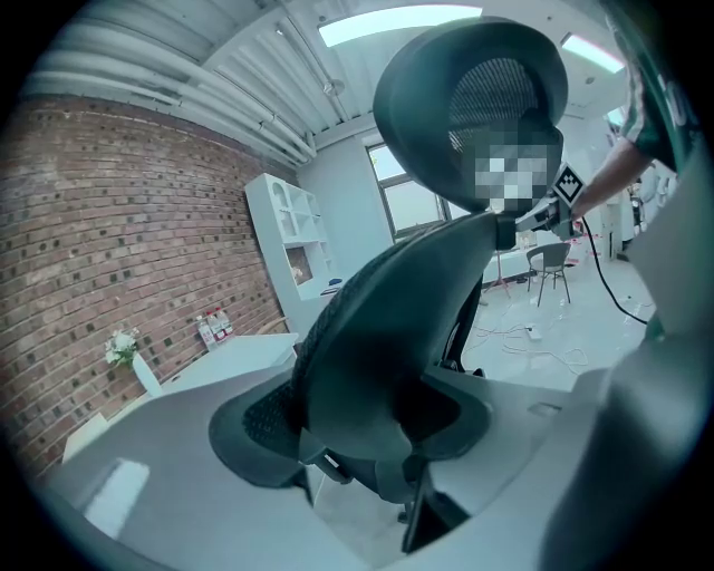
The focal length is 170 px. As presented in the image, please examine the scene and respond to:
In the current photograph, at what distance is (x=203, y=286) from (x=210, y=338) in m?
0.34

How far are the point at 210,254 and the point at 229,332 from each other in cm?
56.0

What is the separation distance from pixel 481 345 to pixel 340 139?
314.4 cm

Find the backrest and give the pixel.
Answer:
[379, 336]

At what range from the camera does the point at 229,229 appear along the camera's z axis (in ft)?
3.78

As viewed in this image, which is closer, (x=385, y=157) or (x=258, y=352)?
(x=258, y=352)

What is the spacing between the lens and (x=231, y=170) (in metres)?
1.19

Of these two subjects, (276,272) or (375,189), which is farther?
(375,189)

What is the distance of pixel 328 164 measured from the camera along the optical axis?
7.398ft

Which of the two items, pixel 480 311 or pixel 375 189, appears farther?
pixel 375 189

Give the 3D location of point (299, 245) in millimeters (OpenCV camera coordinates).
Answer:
(-620, -438, 1899)

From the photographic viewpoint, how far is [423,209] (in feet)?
8.16

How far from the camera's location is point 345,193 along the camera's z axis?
233.3 cm

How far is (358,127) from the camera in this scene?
1.92 m

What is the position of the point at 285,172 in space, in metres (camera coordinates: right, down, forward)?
(-0.964, -1.591, 2.065)

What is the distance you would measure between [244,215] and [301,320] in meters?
1.10

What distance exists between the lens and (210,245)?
3.198 ft

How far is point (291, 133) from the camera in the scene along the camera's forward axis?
4.756 feet
